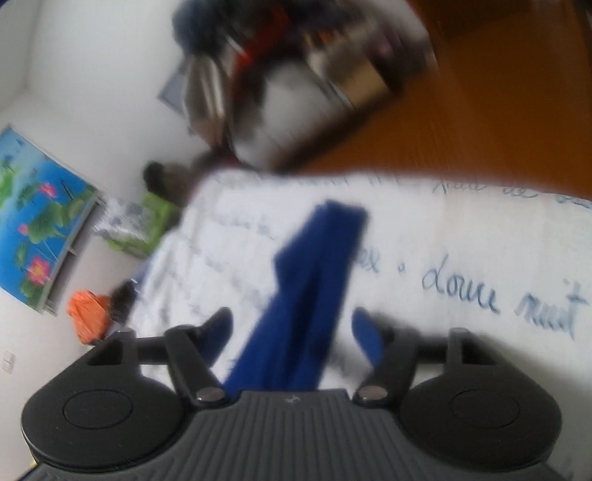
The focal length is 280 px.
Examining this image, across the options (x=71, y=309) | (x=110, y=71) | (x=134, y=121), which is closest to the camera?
(x=71, y=309)

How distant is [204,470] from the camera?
34 millimetres

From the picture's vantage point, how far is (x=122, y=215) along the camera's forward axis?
207.9 cm

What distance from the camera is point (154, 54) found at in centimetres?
143.5

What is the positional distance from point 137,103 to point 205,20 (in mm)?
1286

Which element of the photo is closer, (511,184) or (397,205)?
(511,184)

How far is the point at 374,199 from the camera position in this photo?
19.9cm

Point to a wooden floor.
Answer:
(500, 111)

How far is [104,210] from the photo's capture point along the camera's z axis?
202.9cm

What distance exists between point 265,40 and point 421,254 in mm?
1339

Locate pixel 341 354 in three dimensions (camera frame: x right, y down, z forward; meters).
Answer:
(0.028, 0.064, 0.160)

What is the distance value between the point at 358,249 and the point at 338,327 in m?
0.06

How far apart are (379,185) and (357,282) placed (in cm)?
7.8

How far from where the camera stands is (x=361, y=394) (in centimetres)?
5.7

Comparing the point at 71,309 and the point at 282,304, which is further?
the point at 71,309

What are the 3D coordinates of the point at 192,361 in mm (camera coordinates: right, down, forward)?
(-30, 33, 72)

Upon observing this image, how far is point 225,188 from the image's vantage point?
483mm

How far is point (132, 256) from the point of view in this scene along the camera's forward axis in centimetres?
219.3
